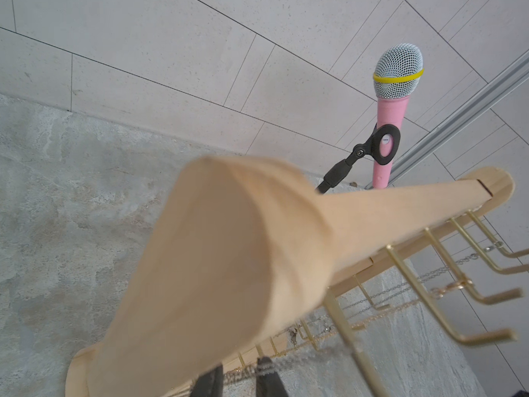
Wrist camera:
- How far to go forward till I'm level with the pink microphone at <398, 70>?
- 26.5 centimetres
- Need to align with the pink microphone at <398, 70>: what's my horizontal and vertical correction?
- 17.7 centimetres right, then 9.6 centimetres up
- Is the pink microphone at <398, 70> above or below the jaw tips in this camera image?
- above
